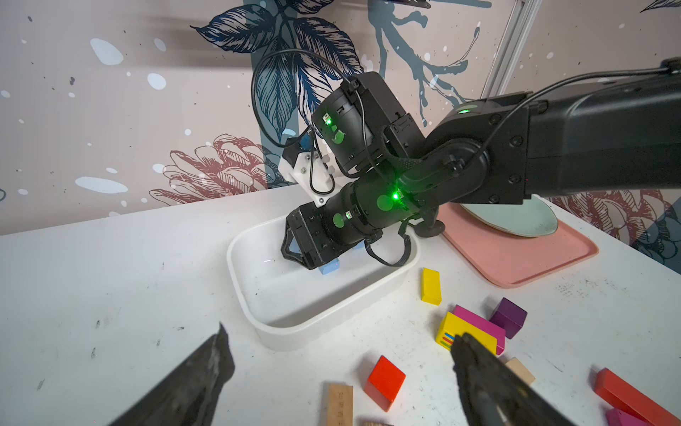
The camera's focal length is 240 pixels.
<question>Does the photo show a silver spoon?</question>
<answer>nope</answer>
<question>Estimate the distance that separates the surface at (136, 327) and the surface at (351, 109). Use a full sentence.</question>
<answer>The surface at (136, 327) and the surface at (351, 109) sit about 33.9 centimeters from each other.</answer>
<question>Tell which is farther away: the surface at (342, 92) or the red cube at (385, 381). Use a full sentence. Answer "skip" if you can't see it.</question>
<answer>Between the surface at (342, 92) and the red cube at (385, 381), the more distant from the lens is the red cube at (385, 381).</answer>
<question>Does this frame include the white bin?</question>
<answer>yep</answer>
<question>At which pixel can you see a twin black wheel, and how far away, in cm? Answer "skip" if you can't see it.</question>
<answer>skip</answer>
